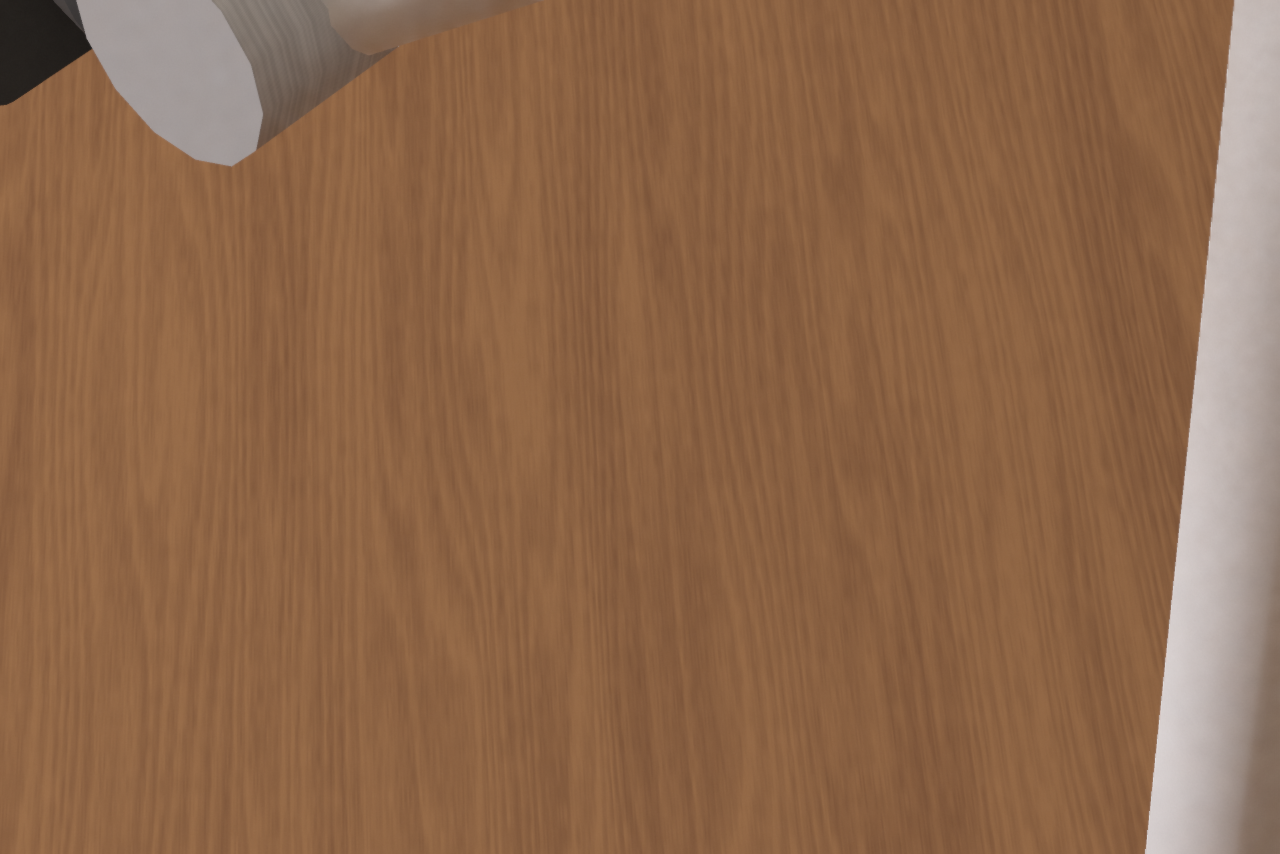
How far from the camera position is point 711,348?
1.376m

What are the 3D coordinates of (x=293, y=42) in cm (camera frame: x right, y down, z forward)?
(-6.9, -7.6, 81.6)

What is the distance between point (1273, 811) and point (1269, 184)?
196mm

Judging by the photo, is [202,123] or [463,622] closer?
[202,123]

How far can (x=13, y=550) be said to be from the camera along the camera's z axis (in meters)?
1.311

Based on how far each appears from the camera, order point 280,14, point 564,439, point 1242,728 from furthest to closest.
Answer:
point 564,439
point 1242,728
point 280,14

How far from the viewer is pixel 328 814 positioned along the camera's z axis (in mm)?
1242

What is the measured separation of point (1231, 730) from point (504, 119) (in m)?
0.565

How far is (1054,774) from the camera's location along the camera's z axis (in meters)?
1.258

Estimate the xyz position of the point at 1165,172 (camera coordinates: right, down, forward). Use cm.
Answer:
(18.4, -8.9, 143.8)

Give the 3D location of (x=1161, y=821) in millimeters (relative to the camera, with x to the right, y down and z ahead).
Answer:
(125, 95, 988)

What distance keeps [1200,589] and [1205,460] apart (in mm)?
39

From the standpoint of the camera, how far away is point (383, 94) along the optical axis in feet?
4.781

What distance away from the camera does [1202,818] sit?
0.971 metres

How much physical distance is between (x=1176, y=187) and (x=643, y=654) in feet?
0.927

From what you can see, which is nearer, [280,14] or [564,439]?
[280,14]

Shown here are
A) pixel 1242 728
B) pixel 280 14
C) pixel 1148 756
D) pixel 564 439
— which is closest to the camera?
pixel 280 14

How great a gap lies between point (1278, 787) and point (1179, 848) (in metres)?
0.037

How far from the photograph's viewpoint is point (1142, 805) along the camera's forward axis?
4.103 ft

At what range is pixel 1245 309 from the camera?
85.6 cm

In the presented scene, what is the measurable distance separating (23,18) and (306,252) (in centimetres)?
44.0

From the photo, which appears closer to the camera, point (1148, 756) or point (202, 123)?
point (202, 123)

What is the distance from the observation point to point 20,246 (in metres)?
1.403
